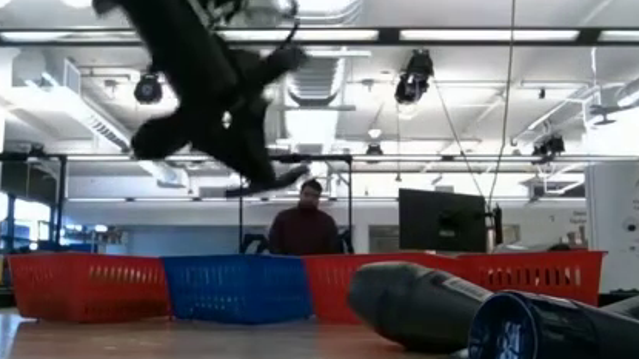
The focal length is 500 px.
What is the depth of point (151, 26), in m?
0.408
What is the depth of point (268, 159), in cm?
45.7
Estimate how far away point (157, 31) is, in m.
0.408
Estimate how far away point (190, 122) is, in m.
0.441
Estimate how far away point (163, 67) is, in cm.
42.3
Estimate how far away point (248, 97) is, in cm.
42.0
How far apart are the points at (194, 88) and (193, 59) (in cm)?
2.3
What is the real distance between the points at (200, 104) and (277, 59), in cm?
11.4
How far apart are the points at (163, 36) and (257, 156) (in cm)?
12.3
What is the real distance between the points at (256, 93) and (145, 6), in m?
0.110
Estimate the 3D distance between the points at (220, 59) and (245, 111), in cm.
5.3
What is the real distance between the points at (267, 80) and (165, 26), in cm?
10.0
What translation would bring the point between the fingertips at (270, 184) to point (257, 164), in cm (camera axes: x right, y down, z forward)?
-1.0, -1.6, -2.1
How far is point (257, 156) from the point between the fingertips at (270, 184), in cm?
3.4
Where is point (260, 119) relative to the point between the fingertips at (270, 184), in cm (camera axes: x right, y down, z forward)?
-0.7, -5.7, -1.5
